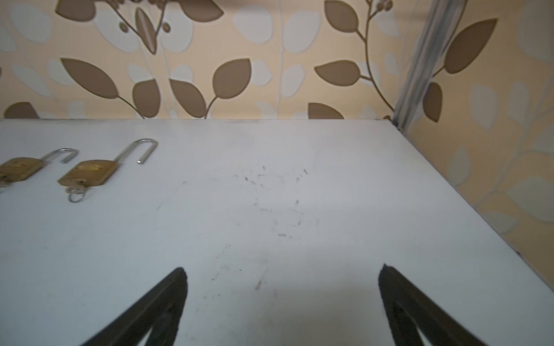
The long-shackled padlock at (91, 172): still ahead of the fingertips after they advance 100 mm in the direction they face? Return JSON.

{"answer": true}

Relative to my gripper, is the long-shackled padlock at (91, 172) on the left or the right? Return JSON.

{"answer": "left"}

